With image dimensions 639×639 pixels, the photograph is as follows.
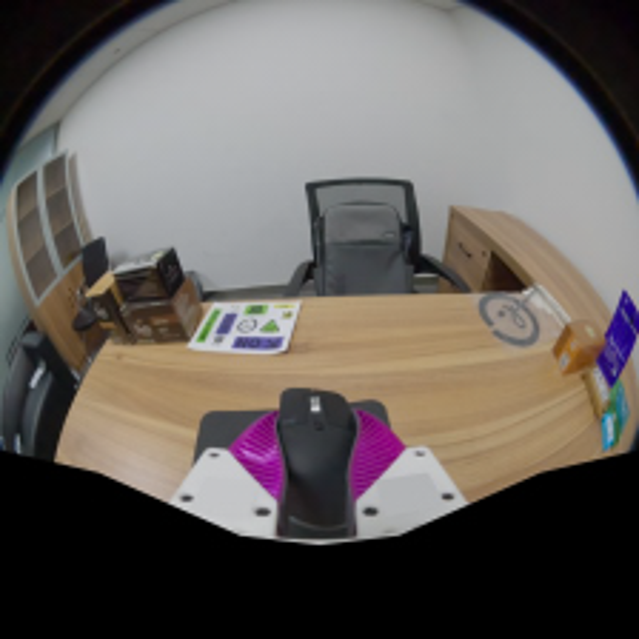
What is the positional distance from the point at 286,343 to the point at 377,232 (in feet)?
1.850

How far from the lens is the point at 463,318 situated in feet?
1.406

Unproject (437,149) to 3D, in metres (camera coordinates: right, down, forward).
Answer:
(0.705, -1.009, 1.105)

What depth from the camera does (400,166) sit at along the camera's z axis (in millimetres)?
1218

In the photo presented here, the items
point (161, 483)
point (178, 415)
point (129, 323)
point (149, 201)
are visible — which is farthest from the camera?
point (149, 201)

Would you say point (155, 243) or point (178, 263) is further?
point (155, 243)

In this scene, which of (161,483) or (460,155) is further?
(460,155)

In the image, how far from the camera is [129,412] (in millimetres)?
310

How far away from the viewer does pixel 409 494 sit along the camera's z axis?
0.222 feet

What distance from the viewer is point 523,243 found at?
27.57 inches

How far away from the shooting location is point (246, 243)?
1590mm

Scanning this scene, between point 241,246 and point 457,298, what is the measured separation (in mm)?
1473

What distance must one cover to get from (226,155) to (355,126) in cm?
77.5

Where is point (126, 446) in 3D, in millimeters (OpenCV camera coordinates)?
(-307, 203, 259)

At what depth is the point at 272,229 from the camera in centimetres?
152.5

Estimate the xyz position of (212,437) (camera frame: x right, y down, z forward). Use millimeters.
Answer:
(-145, 161, 287)

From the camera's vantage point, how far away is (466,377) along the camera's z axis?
32.8cm

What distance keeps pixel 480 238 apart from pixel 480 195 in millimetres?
780

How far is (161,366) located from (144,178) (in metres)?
1.668

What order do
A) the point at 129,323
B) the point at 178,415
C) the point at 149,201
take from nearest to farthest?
the point at 178,415 → the point at 129,323 → the point at 149,201

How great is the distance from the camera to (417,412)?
30.0 cm

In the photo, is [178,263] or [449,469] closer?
[449,469]

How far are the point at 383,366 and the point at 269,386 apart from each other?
0.174 m
